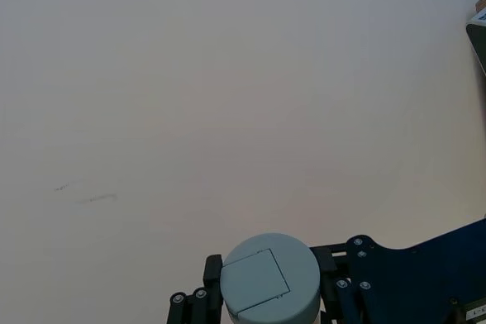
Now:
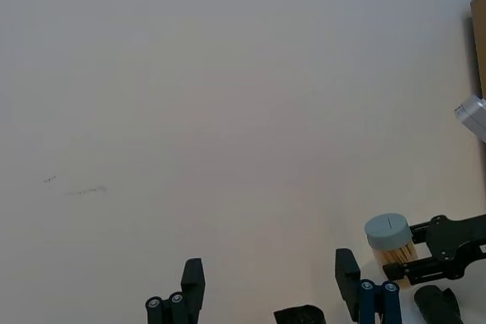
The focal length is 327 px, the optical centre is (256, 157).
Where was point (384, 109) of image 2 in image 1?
[390, 113]
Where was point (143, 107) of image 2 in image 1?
[151, 117]
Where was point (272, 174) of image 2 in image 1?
[279, 181]
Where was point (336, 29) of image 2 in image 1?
[340, 35]
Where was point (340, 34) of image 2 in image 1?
[345, 40]
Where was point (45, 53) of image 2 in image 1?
[56, 67]
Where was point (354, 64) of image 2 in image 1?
[358, 69]
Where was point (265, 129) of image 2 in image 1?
[271, 136]
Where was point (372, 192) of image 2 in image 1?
[379, 196]
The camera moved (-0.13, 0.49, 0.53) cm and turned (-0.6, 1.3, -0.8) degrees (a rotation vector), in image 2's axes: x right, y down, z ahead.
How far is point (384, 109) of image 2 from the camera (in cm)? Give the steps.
In image 1: (390, 113)
Lens distortion: small
With the camera's turn undone = (390, 113) rotated by (0.6, -1.3, 0.8) degrees = (382, 112)
Disparity in y = 112 - 109 = 3 px, too small to triangulate
Depth by eye ≈ 61.6 cm
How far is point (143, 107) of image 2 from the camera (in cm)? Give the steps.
In image 1: (151, 117)
Lens distortion: small
With the camera's turn undone = (151, 117) rotated by (0.6, -1.3, 0.8) degrees = (143, 112)
Disparity in y = 112 - 107 = 5 px, too small to triangulate
Depth by eye ≈ 37.9 cm
